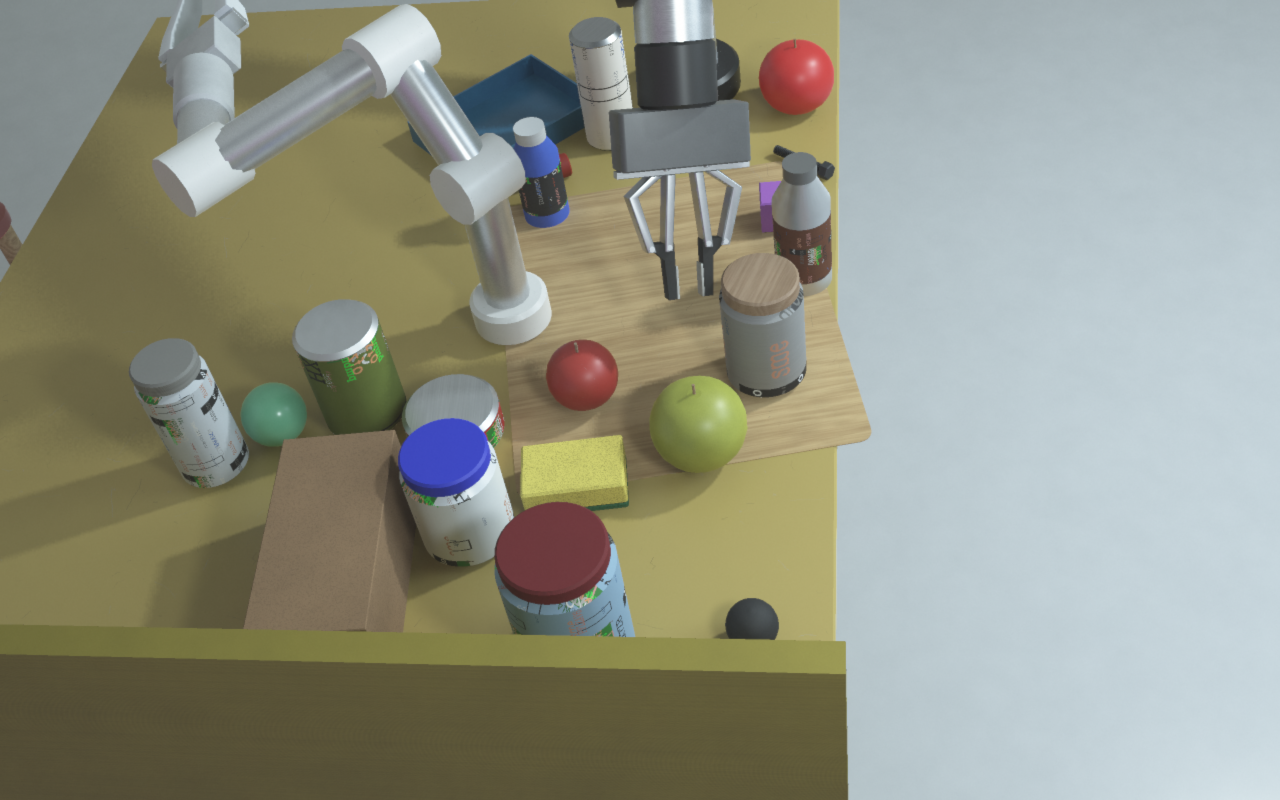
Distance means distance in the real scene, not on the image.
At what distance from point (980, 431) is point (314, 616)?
1.235 meters

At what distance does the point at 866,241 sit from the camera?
229.8cm

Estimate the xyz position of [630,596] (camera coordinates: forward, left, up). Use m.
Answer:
(1.087, 0.007, -0.153)

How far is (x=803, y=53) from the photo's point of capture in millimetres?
1431

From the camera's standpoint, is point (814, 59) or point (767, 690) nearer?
point (767, 690)

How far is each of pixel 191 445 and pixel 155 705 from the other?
1.256 ft

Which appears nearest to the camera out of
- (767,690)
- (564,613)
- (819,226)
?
(767,690)

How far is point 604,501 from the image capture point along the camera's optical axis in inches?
44.80

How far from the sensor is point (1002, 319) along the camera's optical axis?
7.026ft

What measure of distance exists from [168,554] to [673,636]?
0.440 meters

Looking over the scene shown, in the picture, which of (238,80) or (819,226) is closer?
(819,226)

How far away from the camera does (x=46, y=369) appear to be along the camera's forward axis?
53.02 inches

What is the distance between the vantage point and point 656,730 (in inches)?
31.01

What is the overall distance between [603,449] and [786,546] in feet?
0.563

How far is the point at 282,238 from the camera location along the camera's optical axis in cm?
144.1

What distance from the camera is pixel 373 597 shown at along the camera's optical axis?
101.5cm

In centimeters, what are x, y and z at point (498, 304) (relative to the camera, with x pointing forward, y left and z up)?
(127.2, 12.9, 8.7)

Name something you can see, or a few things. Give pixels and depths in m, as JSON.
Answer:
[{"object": "jar", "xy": [188, 412], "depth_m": 1.144}]
